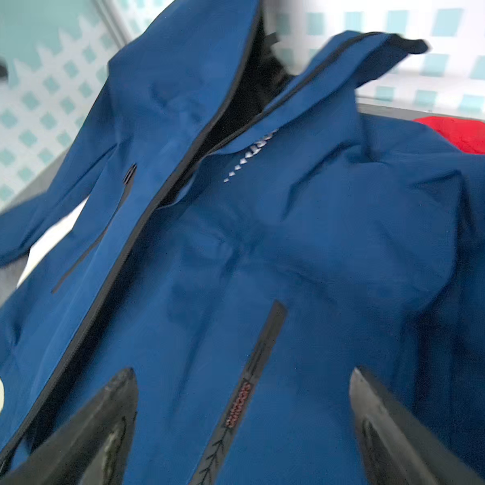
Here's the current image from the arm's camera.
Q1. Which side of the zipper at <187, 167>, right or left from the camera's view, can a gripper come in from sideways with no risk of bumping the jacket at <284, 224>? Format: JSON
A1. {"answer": "left"}

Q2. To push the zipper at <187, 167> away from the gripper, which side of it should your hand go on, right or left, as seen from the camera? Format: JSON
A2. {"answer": "right"}

